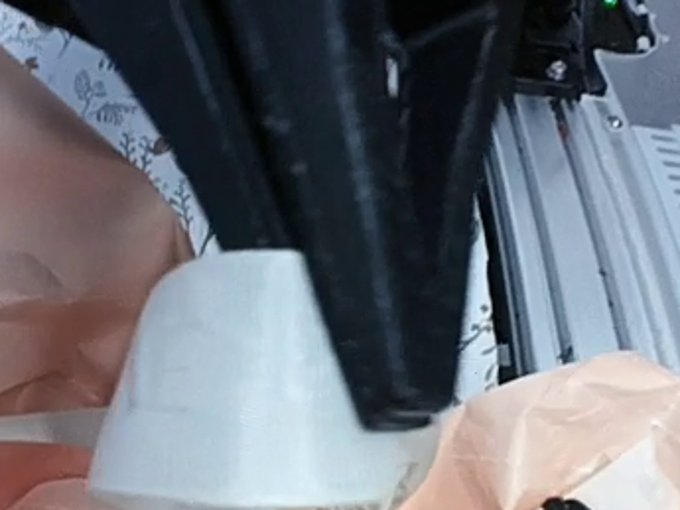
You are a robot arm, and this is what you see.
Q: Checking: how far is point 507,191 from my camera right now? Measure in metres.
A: 0.324 metres
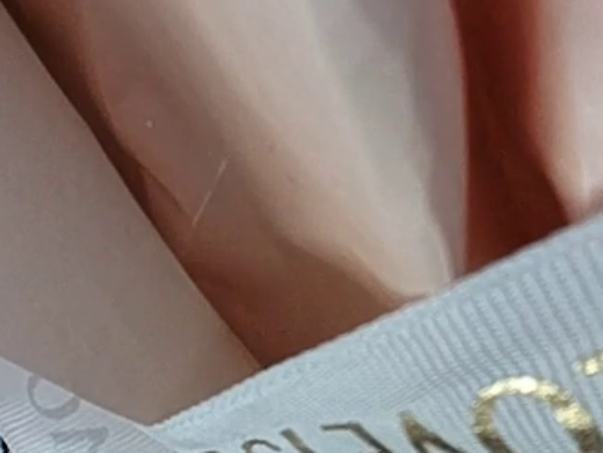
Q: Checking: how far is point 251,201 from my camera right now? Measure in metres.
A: 0.092 metres
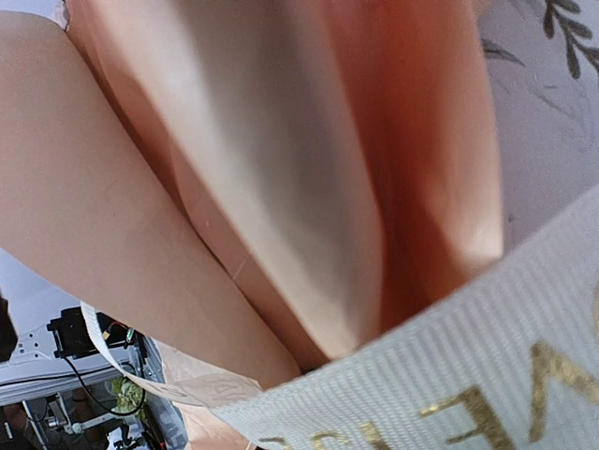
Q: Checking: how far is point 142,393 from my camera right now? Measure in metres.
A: 0.714 metres
